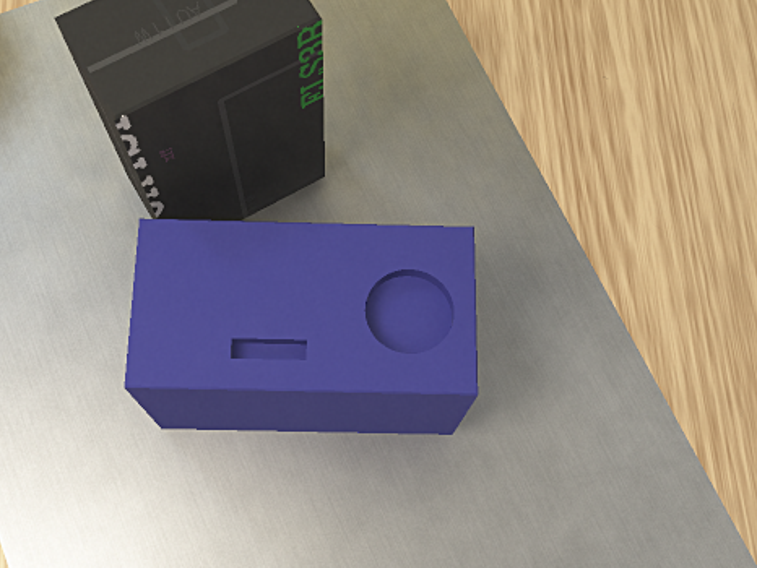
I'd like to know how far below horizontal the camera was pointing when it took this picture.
Approximately 69°
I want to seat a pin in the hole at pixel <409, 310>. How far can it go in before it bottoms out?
Approximately 0.5 centimetres
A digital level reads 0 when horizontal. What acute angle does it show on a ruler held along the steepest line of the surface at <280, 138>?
Approximately 90°
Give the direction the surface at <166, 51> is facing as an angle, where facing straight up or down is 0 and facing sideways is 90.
Approximately 0°
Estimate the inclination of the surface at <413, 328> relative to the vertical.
Approximately 90°
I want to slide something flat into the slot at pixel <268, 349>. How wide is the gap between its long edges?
Approximately 0.6 centimetres
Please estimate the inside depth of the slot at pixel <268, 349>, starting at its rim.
Approximately 0.4 centimetres
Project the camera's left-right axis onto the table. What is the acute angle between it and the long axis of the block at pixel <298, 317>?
Approximately 0°
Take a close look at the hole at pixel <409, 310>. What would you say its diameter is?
Approximately 2.5 centimetres
